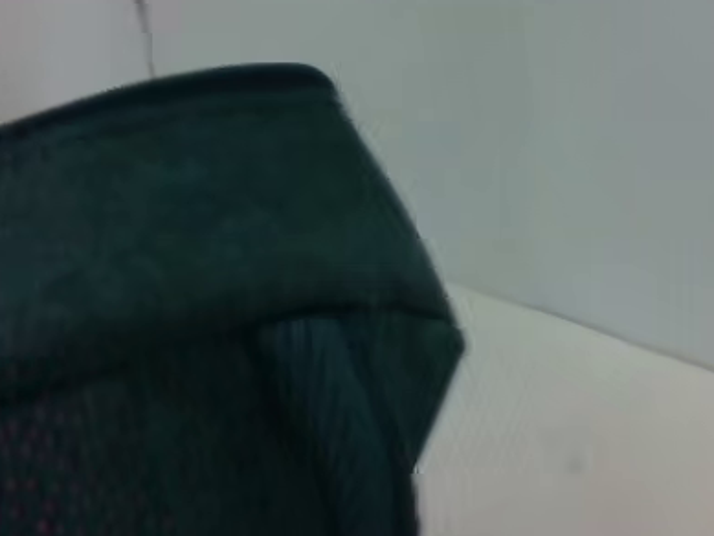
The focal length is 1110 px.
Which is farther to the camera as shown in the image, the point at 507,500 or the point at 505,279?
the point at 505,279

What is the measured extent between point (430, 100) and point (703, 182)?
131 mm

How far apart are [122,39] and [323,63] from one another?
17.0cm

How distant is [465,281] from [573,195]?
0.278ft

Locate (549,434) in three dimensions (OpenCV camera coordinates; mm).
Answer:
(69, 59, 398)

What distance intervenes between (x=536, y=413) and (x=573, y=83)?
4.92 inches

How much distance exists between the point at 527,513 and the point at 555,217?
0.136m

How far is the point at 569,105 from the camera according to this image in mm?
420

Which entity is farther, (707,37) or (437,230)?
(437,230)

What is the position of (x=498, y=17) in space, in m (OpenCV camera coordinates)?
(0.055, -0.098, 0.429)

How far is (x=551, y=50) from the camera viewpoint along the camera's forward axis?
16.37 inches

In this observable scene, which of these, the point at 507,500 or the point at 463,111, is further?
the point at 463,111

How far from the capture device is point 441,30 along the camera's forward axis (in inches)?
17.84

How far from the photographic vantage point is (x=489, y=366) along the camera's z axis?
44.4 cm

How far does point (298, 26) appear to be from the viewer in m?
0.518

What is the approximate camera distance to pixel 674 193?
0.401 m

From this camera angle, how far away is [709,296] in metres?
0.408

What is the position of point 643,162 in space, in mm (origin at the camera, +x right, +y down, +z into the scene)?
(106, -39, 405)

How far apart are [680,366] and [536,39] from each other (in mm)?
139

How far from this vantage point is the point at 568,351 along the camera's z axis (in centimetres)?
44.8

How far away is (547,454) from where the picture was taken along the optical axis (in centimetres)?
38.7
